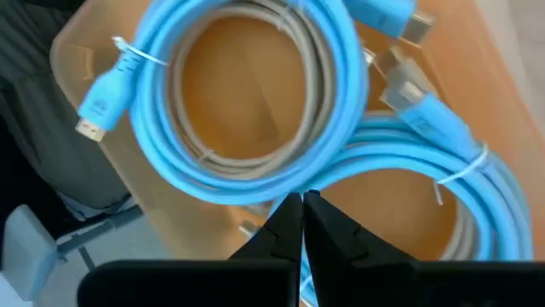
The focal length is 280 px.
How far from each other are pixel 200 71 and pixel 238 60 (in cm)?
2.8

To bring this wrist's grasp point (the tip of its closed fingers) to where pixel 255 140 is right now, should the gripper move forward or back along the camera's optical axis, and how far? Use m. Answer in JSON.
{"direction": "forward", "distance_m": 0.084}

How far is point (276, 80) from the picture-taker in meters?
0.18

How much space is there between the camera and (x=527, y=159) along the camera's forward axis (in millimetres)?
148

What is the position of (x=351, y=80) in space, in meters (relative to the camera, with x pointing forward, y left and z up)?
(0.128, -0.036, 0.035)

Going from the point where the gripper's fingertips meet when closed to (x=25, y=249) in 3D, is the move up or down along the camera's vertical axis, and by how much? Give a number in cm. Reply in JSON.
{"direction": "down", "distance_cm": 18.8}

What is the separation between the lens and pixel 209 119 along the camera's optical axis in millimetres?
196

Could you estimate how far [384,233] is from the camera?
0.18m

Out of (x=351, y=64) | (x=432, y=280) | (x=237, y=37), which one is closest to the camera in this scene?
(x=432, y=280)

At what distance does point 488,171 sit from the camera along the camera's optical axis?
0.409ft

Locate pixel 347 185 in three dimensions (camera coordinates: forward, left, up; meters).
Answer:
(0.184, -0.049, -0.020)

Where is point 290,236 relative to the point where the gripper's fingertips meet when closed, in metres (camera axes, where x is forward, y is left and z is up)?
(-0.042, 0.006, -0.002)

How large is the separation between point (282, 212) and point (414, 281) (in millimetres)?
51

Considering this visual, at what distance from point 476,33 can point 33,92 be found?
27.80 inches

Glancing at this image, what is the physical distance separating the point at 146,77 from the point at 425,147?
14.5 cm

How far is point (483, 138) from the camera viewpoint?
0.497ft

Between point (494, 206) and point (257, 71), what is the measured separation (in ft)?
0.48

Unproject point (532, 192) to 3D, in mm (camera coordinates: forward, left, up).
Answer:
(152, -145, -21)

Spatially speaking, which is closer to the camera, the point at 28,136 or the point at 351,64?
the point at 351,64

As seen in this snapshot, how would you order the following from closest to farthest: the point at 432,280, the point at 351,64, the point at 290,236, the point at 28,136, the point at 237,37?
the point at 432,280
the point at 290,236
the point at 351,64
the point at 237,37
the point at 28,136

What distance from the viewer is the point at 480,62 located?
14.2cm

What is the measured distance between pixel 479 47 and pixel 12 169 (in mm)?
810

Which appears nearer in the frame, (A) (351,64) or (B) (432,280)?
(B) (432,280)

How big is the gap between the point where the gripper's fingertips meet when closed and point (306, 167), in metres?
0.03

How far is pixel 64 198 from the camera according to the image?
68.5cm

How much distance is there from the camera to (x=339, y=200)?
0.19 metres

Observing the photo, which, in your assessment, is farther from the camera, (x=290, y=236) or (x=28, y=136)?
(x=28, y=136)
